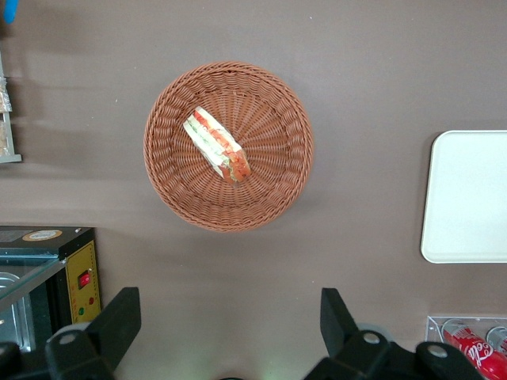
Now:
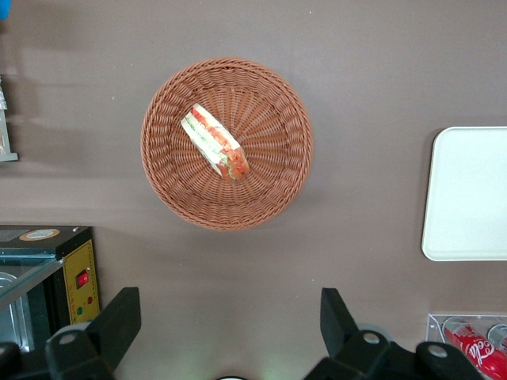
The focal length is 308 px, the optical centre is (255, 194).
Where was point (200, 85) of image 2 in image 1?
[202, 89]
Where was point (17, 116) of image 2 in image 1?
[22, 118]
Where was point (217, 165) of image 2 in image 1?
[219, 166]
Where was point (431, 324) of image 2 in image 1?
[430, 326]
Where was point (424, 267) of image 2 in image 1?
[423, 270]
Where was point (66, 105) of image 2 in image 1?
[69, 107]
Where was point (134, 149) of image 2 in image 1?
[136, 151]
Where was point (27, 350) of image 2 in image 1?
[28, 350]
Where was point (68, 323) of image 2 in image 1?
[69, 323]
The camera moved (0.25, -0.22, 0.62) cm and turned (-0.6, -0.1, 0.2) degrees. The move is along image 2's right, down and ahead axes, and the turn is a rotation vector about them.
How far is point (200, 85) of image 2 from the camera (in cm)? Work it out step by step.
Match in image 1: (202, 89)
Lens distortion: small
Corrected for the turn = (202, 89) rotated by (0.6, 0.1, -0.2) degrees = (202, 86)
Disparity in x = 202 - 200 = 2 px, too small to triangulate
Depth ≈ 53.1 cm
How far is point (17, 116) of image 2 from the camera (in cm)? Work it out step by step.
Match in image 1: (22, 118)
Lens distortion: small
Corrected for the turn = (22, 118) rotated by (0.6, 0.1, -0.2) degrees = (22, 115)
Disparity in x = 22 - 17 = 5 px, too small to triangulate
Depth ≈ 56.7 cm
